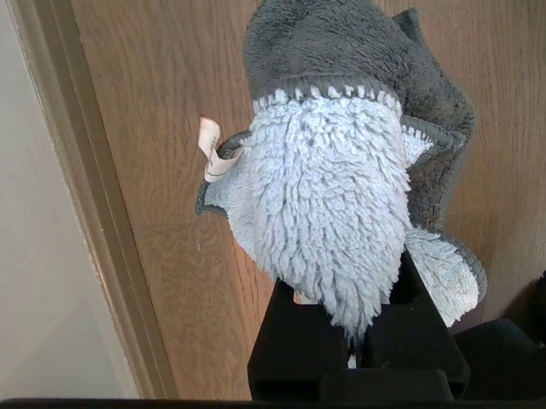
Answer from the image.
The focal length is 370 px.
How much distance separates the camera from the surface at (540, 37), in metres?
Close to 0.374 metres.
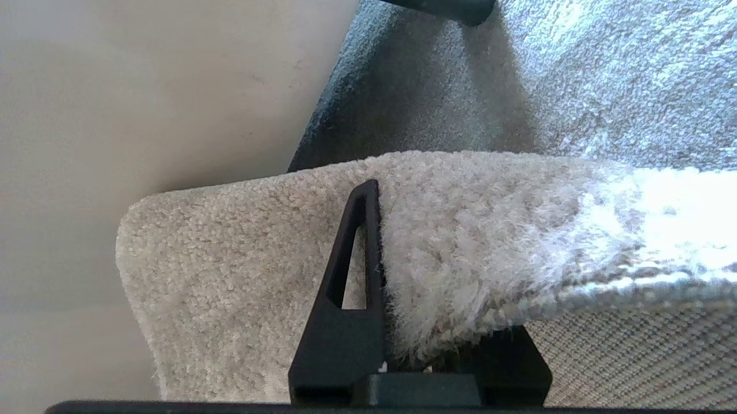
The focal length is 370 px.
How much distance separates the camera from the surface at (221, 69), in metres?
Close to 0.202 metres.
